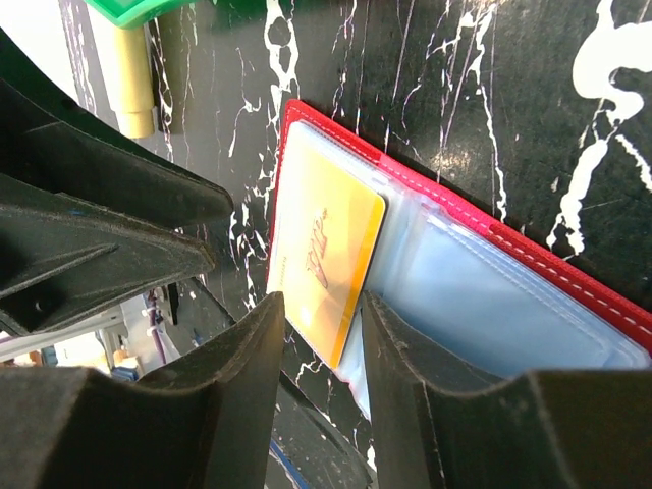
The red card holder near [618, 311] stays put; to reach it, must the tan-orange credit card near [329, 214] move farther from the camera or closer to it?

closer

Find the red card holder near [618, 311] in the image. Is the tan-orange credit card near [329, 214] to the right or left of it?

left

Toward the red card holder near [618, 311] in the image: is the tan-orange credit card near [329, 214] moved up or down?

down

